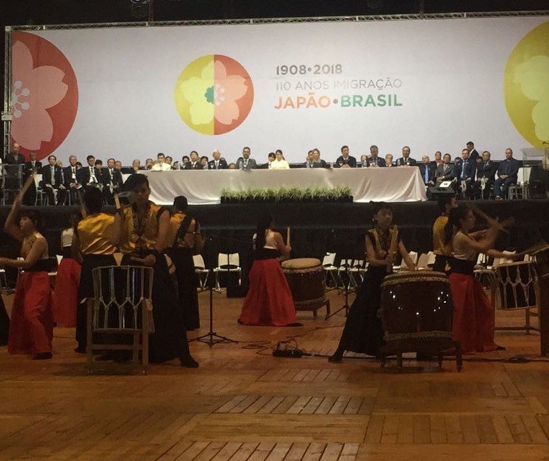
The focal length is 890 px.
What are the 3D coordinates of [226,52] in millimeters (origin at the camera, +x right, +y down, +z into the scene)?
(-1110, -4071, 20328)

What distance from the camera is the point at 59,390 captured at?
628 cm

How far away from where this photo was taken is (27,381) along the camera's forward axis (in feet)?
21.9

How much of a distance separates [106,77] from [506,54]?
29.9 feet

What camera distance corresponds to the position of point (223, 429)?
4.87 metres

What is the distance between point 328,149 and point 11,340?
12.7 metres

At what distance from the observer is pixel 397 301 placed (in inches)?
282

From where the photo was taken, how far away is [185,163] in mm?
19156

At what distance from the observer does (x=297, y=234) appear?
678 inches

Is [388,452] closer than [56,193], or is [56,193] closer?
[388,452]

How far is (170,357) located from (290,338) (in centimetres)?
236

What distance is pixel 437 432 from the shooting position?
15.4ft

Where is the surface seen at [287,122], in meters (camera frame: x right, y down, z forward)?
(0.30, -2.46, 20.14)

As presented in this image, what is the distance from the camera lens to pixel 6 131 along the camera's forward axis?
20.6 meters

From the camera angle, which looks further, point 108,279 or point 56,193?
point 56,193

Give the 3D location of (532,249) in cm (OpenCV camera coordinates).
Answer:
(221, 16, 760)

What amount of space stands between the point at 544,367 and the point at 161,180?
1128cm

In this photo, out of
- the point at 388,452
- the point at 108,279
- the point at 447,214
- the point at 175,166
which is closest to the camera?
the point at 388,452

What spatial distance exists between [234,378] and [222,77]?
14.4m

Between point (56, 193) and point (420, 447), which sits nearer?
point (420, 447)

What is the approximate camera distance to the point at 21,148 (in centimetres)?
2070

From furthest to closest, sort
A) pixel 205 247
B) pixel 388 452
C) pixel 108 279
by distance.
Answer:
pixel 205 247
pixel 108 279
pixel 388 452

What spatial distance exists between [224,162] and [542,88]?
23.6 ft
